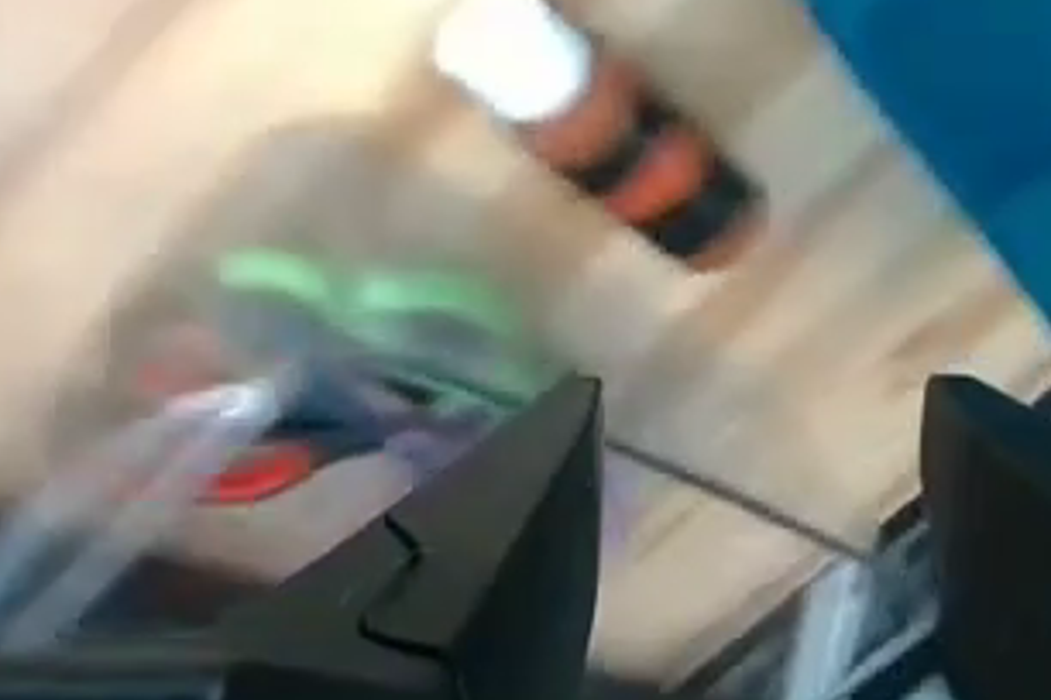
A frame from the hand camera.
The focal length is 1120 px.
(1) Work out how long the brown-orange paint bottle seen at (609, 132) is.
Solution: Approximately 100 mm
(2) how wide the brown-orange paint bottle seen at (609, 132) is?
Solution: Approximately 30 mm
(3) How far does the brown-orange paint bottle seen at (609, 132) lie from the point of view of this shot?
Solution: Approximately 268 mm
